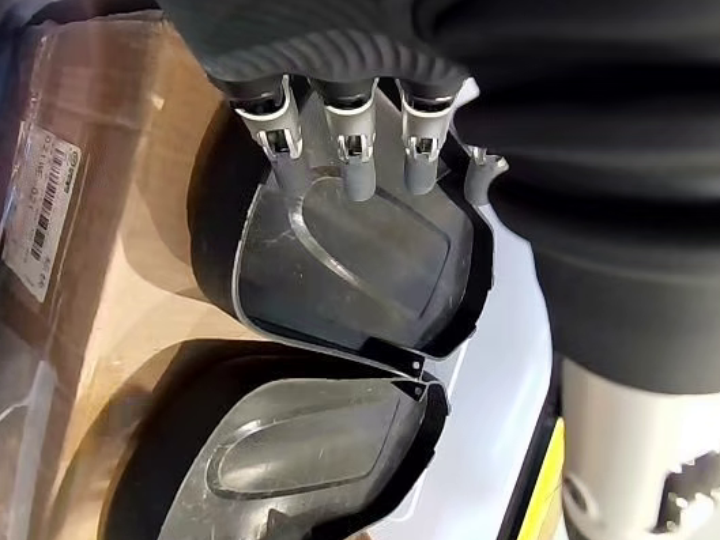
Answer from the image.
Prompt: What's the spatial distance between pixel (x=259, y=188) and pixel (x=237, y=513)? Report lengths in centimetres. Number only.
Response: 19.4

Prompt: What's the spatial distance between pixel (x=652, y=382) and pixel (x=690, y=124)? Report lengths in centimetres. Number only.
Response: 3.3

Prompt: What's the spatial distance between pixel (x=244, y=501) and pixel (x=105, y=381)? Report lengths in centimetres. Number only.
Response: 11.5

Prompt: which is nearer, pixel (x=105, y=381) or pixel (x=259, y=188)
Response: pixel (x=259, y=188)

